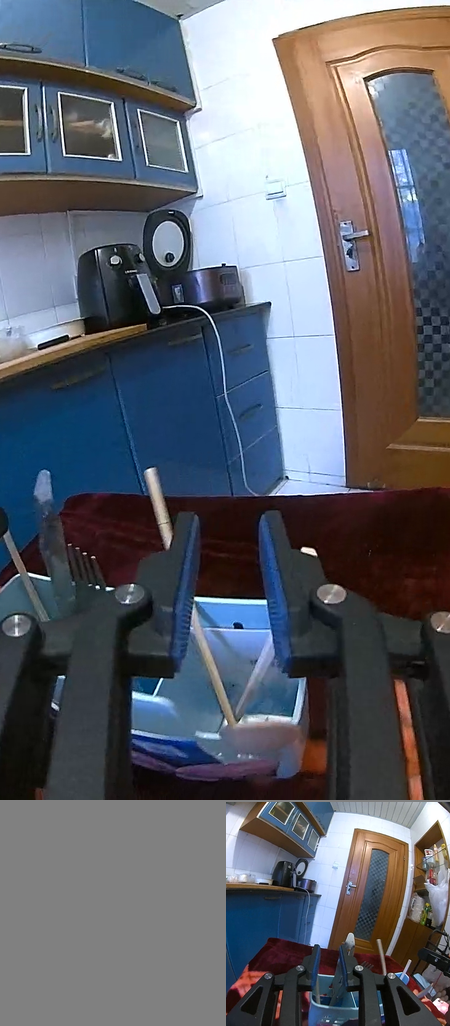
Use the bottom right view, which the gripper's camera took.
> Distance of point (277, 909) from the lens?
(a) 0.3m (b) 0.7m (c) 0.2m
(b) 0.7m
> Distance of point (385, 857) from the lens?
(a) 0.7m (b) 1.2m
(b) 1.2m
> Distance of point (352, 861) from the lens?
(a) 0.9m (b) 1.3m
(b) 1.3m
> Distance of point (414, 922) from the lens?
(a) 0.5m (b) 0.9m (c) 0.2m (d) 0.3m
(b) 0.9m
> Distance of point (380, 841) from the lens?
(a) 1.9m (b) 1.2m (c) 0.7m
(b) 1.2m
> Distance of point (319, 868) from the lens?
(a) 1.4m (b) 2.3m
(a) 1.4m
> The bin located at (319, 1010) closer than 0.2m to the lens?
(a) No (b) Yes
(b) Yes
> What's the camera's distance to point (309, 921)?
(a) 1.3m (b) 2.3m (c) 0.8m (d) 4.1m
(a) 1.3m
